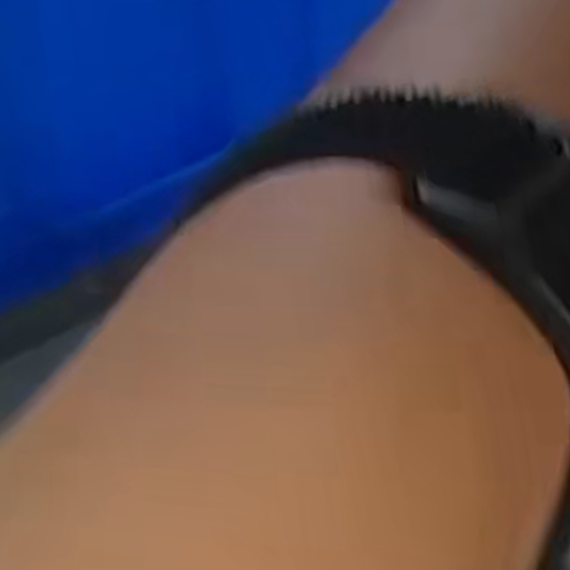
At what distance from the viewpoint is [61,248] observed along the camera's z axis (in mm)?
637

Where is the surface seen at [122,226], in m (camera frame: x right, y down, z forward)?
(-0.083, -0.029, 0.642)

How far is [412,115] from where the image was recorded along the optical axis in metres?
0.16

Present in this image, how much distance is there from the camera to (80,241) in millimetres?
638

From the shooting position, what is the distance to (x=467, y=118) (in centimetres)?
15.4

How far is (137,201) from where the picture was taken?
0.63 metres

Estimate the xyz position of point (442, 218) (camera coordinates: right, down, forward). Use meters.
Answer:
(0.017, -0.007, 0.135)

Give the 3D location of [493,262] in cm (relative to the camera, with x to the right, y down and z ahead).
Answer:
(2.1, -0.2, 13.4)

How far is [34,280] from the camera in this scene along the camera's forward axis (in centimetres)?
64.3

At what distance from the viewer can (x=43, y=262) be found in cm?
63.7

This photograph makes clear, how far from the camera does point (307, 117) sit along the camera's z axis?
0.16 meters

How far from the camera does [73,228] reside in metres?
0.63
